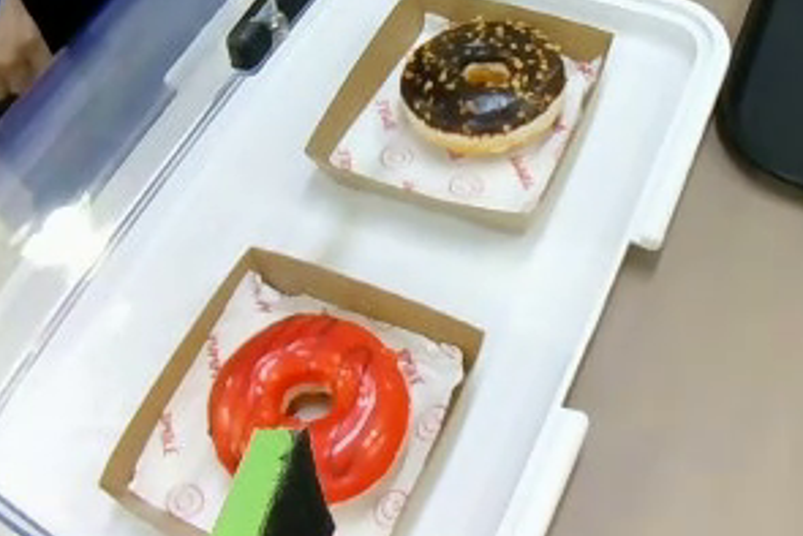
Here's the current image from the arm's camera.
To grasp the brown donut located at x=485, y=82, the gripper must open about 9.1 cm.
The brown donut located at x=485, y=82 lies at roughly 55.0 cm from the camera.
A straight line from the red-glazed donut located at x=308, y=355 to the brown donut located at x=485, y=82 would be 19.3 cm long.
